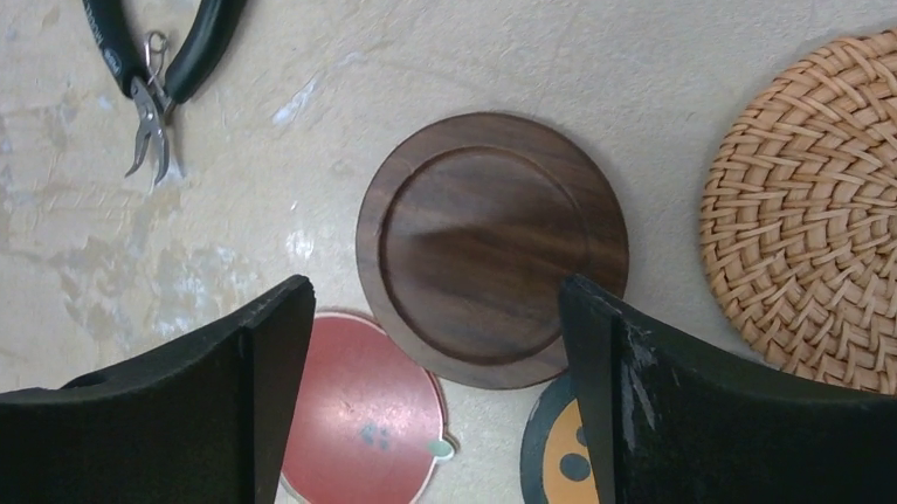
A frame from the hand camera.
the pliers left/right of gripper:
left
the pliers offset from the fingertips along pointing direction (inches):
3.5
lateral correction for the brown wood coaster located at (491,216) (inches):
right 0.7
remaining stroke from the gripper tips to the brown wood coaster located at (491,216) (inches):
0.9
